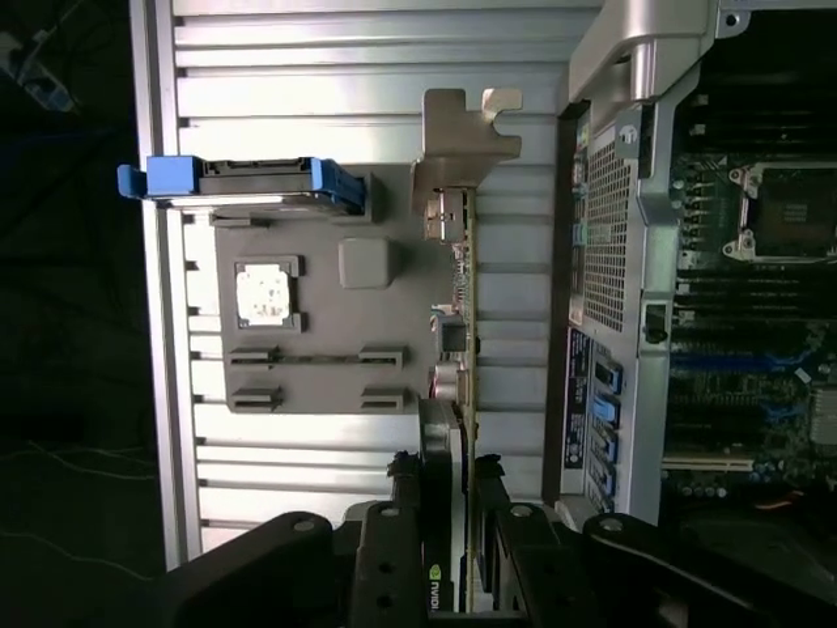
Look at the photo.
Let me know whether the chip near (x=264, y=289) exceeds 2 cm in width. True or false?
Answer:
True.
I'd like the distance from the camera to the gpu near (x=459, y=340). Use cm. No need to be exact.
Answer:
15 cm.
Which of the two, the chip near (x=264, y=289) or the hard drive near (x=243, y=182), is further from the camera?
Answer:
The chip.
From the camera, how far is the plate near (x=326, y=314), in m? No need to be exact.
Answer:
0.44 m.
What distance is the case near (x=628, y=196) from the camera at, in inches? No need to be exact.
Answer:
11 in.
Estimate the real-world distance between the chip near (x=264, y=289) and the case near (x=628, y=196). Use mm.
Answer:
284 mm.
